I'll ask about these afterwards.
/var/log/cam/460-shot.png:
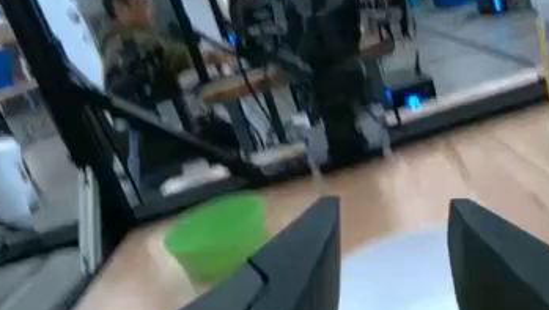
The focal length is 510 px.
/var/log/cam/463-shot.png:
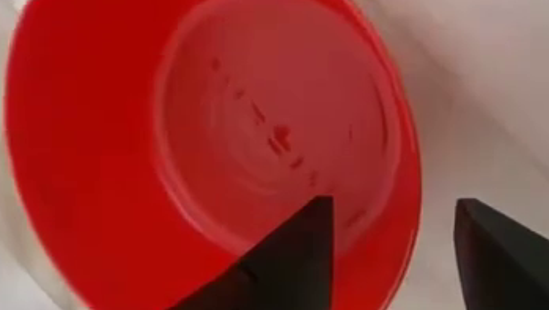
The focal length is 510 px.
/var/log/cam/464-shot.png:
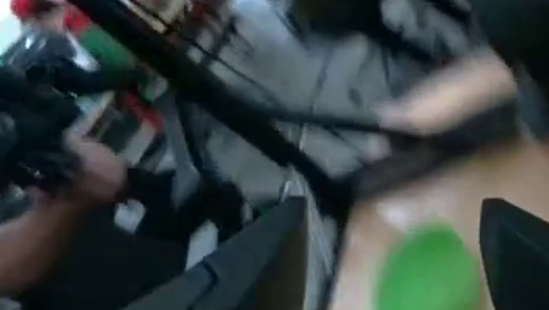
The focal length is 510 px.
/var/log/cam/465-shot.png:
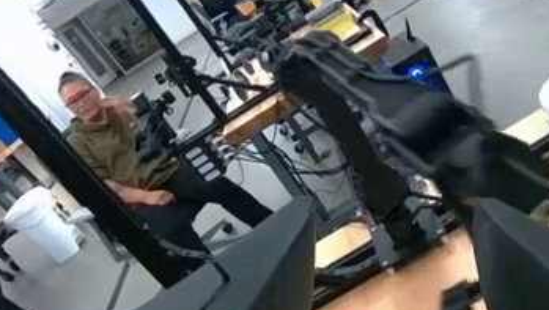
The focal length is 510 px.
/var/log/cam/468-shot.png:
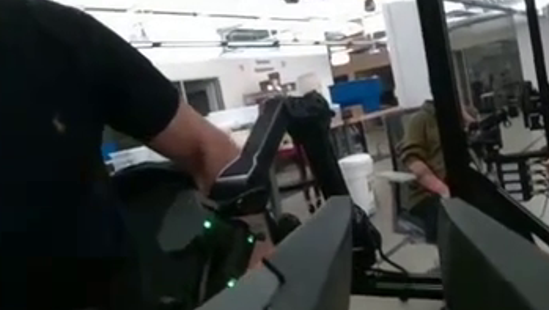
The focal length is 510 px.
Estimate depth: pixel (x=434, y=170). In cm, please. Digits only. 255.8
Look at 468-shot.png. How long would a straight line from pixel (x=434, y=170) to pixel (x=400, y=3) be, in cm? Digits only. 303.0
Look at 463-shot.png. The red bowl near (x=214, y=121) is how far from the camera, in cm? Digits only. 17.0
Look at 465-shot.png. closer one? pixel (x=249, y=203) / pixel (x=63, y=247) pixel (x=249, y=203)
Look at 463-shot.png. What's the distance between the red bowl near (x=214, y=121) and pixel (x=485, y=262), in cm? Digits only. 10.6
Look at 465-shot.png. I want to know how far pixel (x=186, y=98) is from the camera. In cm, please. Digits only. 253.3
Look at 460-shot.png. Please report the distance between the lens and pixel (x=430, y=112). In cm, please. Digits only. 78.3
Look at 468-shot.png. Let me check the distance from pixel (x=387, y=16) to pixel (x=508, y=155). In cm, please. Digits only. 334.1
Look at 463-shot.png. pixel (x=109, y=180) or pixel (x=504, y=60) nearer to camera pixel (x=504, y=60)
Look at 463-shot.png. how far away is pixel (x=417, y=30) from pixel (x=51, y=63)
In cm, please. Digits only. 10.3
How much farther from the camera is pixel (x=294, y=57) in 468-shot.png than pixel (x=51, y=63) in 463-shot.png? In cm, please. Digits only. 488.4
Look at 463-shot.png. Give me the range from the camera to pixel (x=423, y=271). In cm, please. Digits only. 15.8
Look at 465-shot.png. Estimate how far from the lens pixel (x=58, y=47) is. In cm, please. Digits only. 509.9
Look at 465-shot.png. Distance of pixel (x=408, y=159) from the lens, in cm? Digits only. 46.2
